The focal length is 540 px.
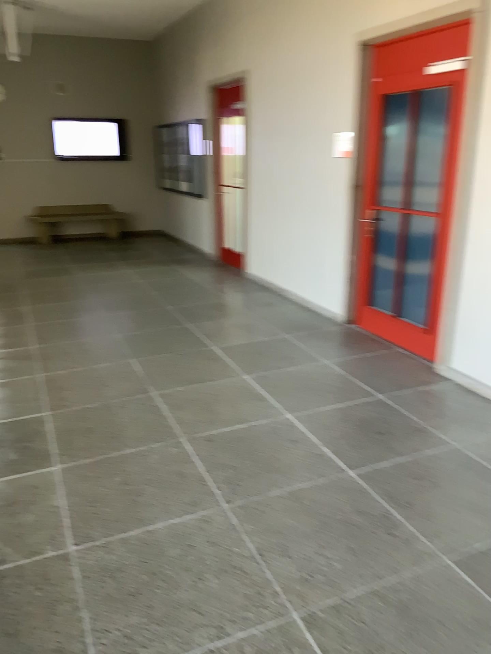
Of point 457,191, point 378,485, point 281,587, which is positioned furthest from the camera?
point 457,191

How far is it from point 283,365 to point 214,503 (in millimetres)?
1739

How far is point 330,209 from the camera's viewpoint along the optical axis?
4.88 metres

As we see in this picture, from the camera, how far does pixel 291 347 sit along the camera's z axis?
14.7 ft

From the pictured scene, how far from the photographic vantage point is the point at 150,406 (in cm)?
349

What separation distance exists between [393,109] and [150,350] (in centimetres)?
276

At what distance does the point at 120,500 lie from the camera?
255cm

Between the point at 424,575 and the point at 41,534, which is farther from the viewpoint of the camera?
the point at 41,534

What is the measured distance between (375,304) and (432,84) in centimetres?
190

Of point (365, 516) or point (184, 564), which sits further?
point (365, 516)

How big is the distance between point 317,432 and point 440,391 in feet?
3.51

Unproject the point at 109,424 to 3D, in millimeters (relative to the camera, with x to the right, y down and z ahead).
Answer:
(-805, 625, 3256)

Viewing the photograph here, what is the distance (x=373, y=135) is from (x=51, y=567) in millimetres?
3892

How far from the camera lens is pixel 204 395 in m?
3.64

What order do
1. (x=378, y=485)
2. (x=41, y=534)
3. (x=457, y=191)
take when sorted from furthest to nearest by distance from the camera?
(x=457, y=191) → (x=378, y=485) → (x=41, y=534)

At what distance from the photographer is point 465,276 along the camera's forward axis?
375cm

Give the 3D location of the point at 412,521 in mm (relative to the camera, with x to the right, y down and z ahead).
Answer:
(741, 892, 2408)

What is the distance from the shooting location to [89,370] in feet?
13.2

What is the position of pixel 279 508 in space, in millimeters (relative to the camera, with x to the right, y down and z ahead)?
(157, 867, 2498)

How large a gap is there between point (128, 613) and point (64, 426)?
1501mm

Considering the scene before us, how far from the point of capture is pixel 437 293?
3.85 m

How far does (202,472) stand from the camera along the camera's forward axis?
278 cm
